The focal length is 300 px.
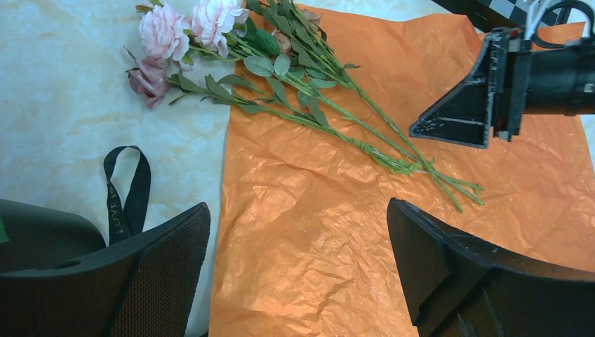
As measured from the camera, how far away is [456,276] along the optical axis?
0.086 meters

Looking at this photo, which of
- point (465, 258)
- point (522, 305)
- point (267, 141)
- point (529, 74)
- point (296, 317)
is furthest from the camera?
point (267, 141)

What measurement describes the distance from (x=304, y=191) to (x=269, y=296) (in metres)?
0.121

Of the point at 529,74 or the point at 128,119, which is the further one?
the point at 128,119

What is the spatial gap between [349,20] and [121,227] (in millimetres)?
411

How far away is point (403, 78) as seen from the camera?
17.15 inches

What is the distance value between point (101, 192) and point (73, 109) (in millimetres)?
108

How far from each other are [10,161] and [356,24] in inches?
18.27

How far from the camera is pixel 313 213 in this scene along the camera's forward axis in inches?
13.85

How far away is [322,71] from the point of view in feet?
1.288

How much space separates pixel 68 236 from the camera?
0.853 ft

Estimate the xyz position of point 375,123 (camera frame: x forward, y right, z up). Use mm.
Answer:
(406, 98, 61)

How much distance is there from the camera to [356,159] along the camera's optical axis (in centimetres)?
38.4

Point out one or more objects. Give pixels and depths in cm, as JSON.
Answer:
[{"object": "vase", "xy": [42, 228], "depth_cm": 23.2}, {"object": "black ribbon", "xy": [130, 189], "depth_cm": 32.7}]

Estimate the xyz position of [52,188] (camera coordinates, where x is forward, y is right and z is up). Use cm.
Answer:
(31.6, -26.4, -2.1)

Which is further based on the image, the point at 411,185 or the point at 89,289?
the point at 411,185

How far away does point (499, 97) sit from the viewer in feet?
0.882

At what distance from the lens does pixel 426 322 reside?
0.106 m
